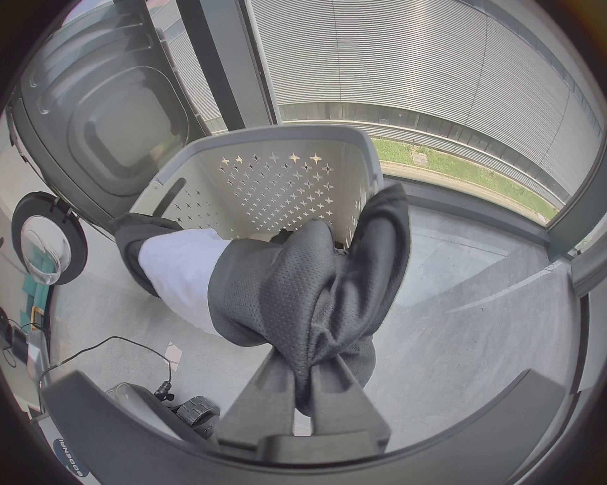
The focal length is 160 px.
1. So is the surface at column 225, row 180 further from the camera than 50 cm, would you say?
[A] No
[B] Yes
A
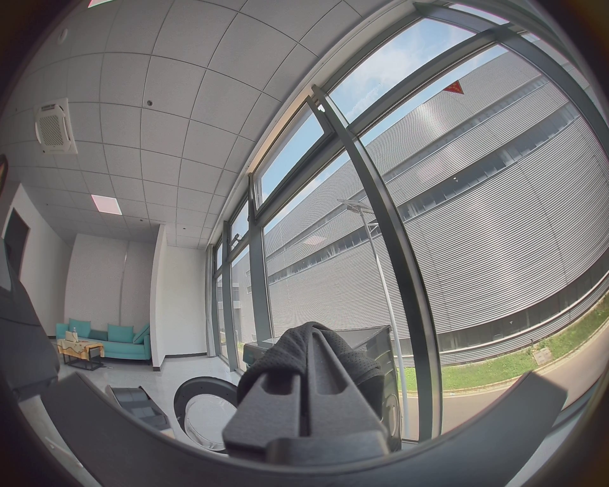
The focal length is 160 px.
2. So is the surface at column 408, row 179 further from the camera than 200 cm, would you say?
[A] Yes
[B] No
B
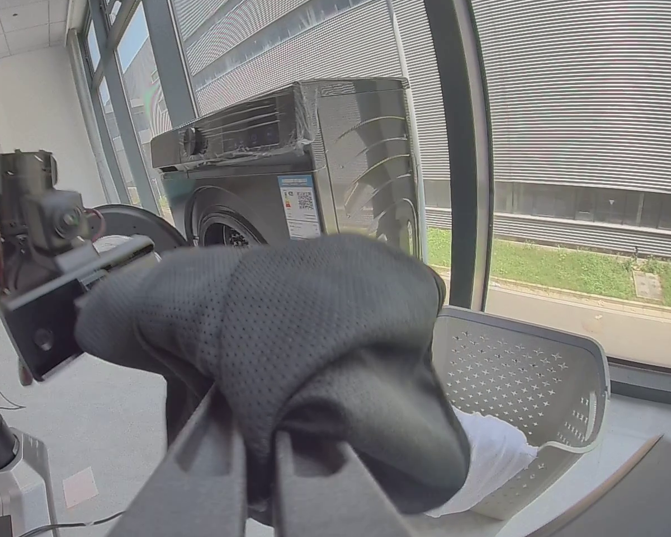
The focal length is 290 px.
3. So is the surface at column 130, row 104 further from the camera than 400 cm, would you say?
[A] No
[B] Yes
A
